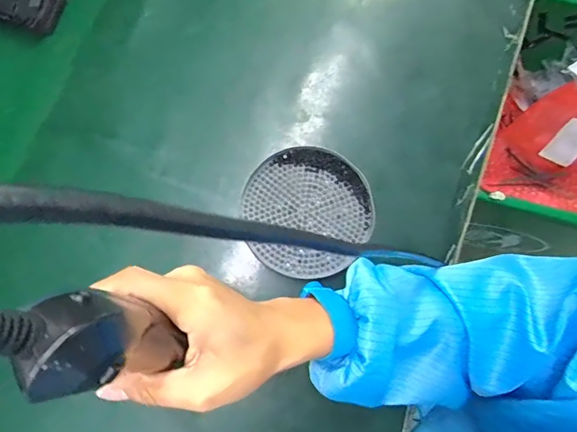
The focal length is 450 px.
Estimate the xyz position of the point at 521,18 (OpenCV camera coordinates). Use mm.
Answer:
(218, -185, 419)

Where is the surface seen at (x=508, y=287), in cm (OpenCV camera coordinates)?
(16.2, 5.3, 32.9)

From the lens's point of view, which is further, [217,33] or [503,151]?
[503,151]

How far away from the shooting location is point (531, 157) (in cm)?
68.2

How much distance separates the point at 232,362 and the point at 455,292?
173 millimetres

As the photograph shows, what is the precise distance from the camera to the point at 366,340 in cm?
27.4

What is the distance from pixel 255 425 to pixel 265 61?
322 mm

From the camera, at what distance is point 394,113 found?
0.433 m

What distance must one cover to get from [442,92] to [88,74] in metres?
0.335

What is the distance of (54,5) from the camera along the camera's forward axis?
42.0 cm

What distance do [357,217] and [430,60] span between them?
0.550 feet

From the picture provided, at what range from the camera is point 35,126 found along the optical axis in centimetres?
41.2

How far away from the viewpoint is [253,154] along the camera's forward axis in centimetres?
41.3

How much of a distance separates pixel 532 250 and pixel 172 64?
2.102ft

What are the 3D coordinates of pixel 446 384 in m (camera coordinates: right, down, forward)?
(0.119, 0.128, 0.338)

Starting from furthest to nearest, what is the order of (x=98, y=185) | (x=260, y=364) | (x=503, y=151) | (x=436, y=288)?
(x=503, y=151) → (x=98, y=185) → (x=436, y=288) → (x=260, y=364)

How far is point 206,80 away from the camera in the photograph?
0.421m

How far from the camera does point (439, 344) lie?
323mm

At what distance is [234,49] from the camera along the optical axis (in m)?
0.433

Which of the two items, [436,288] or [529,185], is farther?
[529,185]

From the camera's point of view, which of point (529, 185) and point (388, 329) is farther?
point (529, 185)

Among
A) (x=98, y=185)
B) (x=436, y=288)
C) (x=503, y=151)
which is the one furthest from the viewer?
(x=503, y=151)

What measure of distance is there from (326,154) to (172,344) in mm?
216
